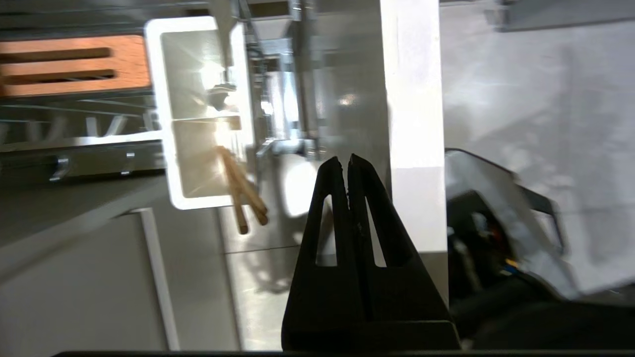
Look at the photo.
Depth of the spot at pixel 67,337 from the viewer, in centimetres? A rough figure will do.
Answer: Roughly 31 cm.
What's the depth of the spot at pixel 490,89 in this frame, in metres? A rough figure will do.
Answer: 0.91 m from the camera.
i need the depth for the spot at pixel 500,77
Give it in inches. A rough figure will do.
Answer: I'd estimate 36 in.
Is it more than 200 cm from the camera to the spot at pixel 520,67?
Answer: No.
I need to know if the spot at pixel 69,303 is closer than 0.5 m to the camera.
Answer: Yes.
